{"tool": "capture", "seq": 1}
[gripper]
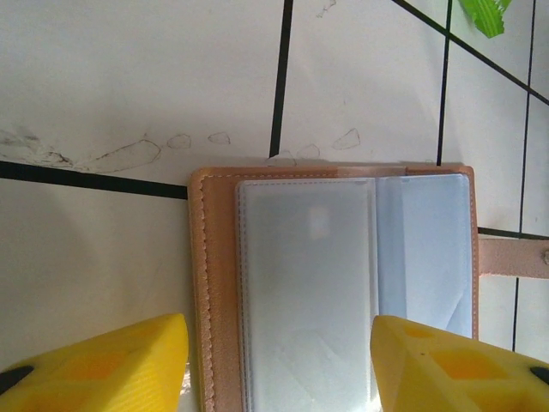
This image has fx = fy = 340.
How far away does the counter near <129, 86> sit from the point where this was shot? 3.7 inches
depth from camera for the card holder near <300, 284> 4.5 inches
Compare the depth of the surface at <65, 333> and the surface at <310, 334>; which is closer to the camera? the surface at <65, 333>
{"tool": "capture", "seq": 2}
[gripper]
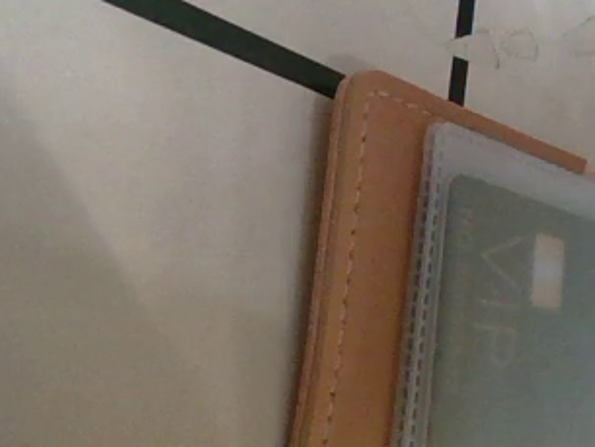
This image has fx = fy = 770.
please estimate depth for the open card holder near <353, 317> 3.8 inches
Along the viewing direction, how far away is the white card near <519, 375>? 4.5 inches
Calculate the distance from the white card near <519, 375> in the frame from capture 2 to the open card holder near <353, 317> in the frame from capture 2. 1.3 inches
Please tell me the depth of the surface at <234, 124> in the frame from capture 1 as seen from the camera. 4.3 inches
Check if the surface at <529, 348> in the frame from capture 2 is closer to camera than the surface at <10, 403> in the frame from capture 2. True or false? false
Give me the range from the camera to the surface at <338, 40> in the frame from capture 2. 4.2 inches
